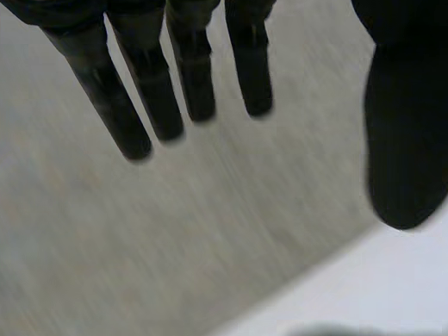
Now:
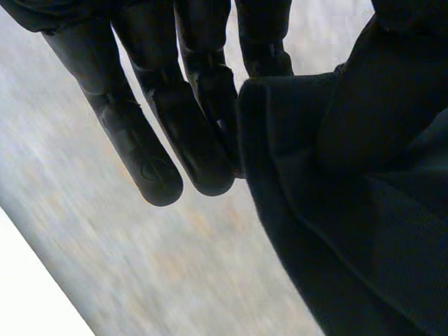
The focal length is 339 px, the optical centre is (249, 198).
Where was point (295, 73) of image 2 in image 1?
hidden
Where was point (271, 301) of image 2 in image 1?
[112, 258]
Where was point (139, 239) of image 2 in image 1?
out of view
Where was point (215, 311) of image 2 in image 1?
[54, 260]
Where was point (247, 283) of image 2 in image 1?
[91, 238]
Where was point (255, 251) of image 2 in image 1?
[105, 210]
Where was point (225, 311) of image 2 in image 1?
[64, 261]
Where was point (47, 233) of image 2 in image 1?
out of view
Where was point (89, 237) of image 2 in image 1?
out of view
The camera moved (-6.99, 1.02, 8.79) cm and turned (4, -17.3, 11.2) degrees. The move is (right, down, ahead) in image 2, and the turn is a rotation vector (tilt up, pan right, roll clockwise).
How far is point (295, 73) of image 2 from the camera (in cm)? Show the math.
In image 1: hidden, so can't triangulate
Depth by eye: about 62.3 cm
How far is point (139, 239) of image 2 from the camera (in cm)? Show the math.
In image 1: out of view, so can't triangulate
Depth by eye: about 60.9 cm
